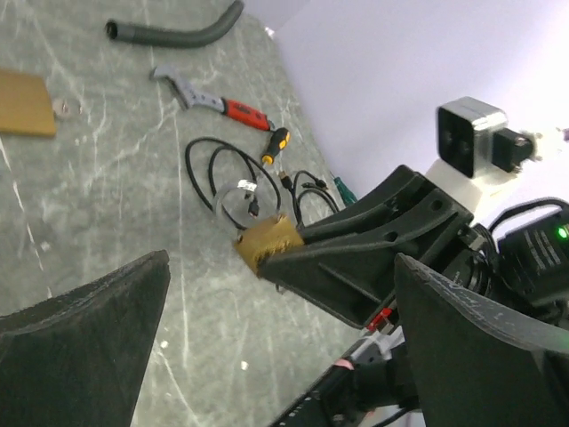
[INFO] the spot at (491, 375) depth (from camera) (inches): 2.9
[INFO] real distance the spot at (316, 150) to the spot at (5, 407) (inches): 30.8
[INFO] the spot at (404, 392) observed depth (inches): 20.2
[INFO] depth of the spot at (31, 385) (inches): 2.9
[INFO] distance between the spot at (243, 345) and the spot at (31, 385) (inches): 15.9
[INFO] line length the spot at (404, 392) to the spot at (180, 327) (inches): 12.5
